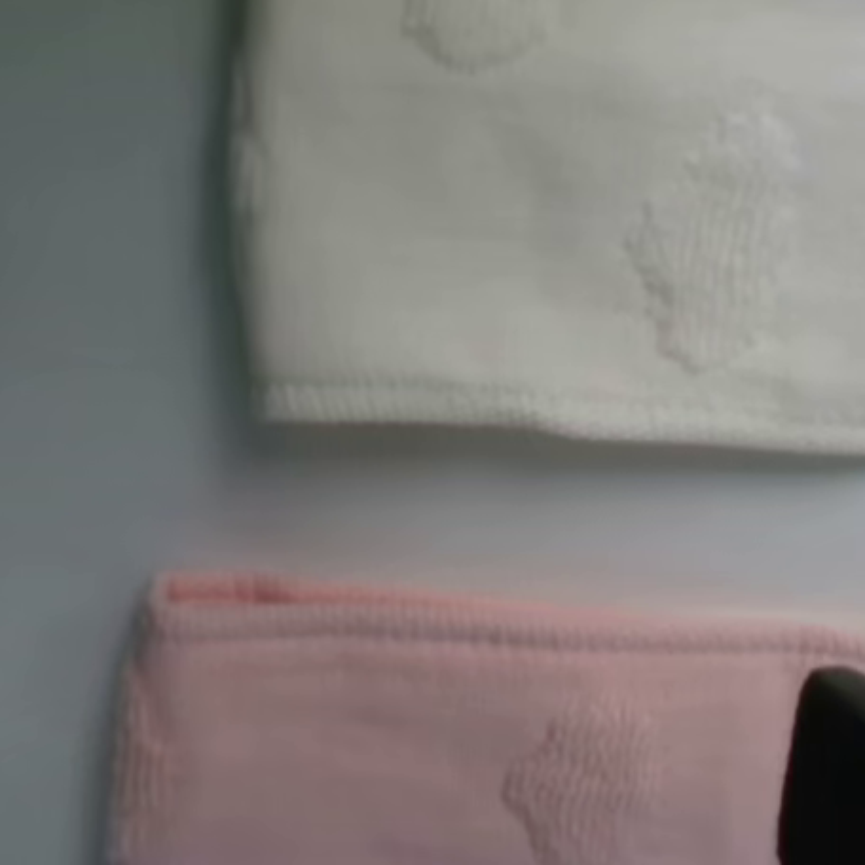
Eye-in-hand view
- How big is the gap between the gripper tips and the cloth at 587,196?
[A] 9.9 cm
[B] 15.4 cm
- A
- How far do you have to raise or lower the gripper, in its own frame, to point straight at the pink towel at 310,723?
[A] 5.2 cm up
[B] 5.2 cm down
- B
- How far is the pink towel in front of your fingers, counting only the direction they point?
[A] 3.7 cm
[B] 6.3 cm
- B
